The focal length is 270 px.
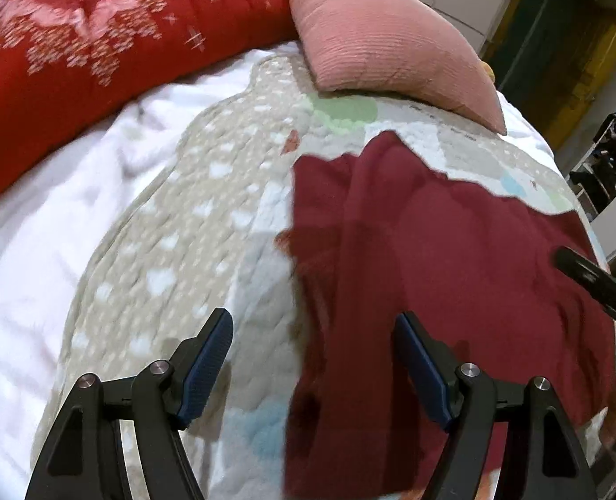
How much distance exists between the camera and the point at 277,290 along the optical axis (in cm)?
15.5

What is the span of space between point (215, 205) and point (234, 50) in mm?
303

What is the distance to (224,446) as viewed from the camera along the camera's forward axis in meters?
0.101

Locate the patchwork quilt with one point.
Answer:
[210, 207]

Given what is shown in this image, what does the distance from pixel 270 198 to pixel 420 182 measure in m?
0.116

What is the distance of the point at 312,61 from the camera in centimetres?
27.0

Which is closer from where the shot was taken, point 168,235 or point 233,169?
point 168,235

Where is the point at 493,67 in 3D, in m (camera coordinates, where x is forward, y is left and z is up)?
(1.964, -2.061, 2.037)

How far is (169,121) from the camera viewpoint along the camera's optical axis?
219mm

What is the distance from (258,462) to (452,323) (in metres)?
0.129

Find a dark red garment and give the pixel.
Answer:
[440, 269]

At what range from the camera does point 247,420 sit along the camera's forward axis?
0.112 meters

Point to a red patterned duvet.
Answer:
[72,61]

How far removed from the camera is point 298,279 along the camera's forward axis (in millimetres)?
161

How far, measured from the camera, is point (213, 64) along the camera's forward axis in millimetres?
307

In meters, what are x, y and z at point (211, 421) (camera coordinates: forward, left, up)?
(0.107, 0.047, -0.083)

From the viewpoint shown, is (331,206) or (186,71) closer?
(331,206)

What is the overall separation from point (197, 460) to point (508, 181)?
43.6 centimetres

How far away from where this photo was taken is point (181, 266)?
0.479ft

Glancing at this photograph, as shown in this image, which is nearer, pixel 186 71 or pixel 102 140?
pixel 102 140
